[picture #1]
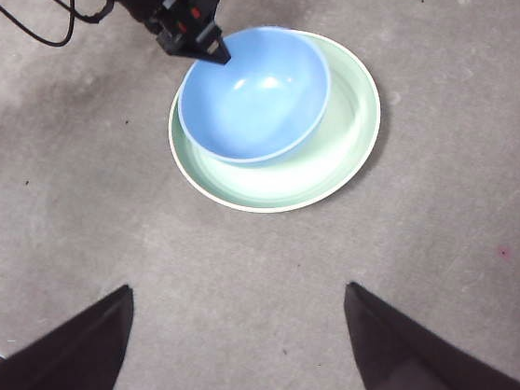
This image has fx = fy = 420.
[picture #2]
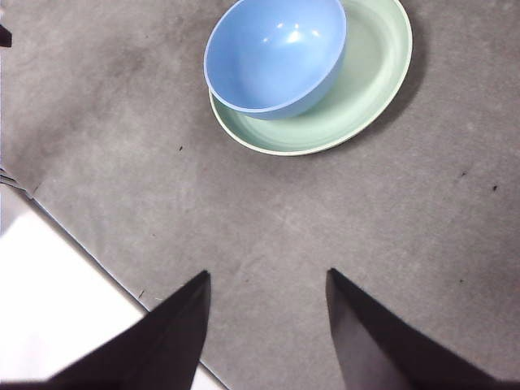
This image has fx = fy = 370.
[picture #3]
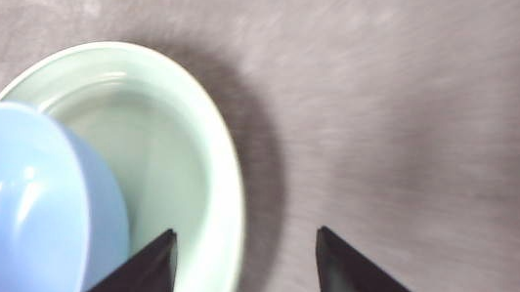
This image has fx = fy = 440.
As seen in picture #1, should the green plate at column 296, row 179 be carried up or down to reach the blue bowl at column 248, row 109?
up
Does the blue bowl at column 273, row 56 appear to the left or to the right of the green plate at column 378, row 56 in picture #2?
left
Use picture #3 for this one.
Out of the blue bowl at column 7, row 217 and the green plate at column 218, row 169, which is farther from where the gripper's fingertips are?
blue bowl
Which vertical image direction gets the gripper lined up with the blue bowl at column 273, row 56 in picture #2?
up
